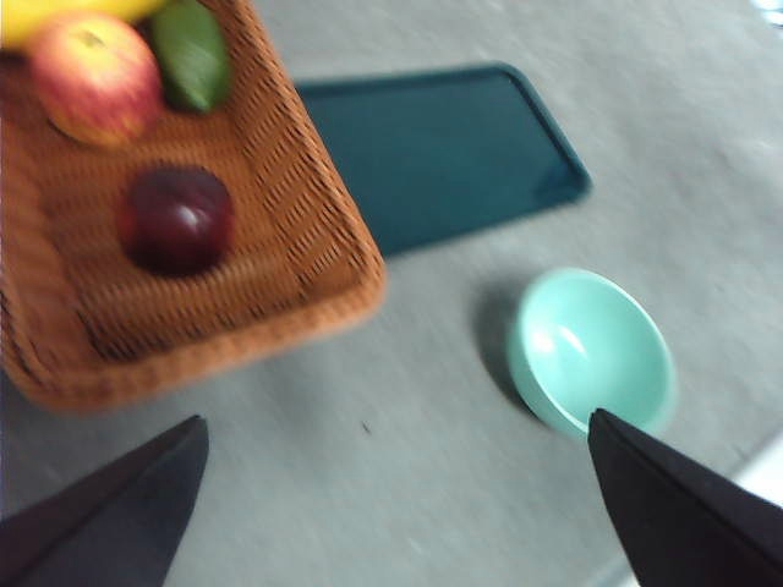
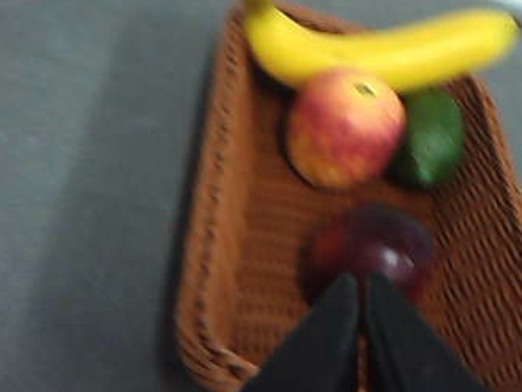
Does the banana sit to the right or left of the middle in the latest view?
right

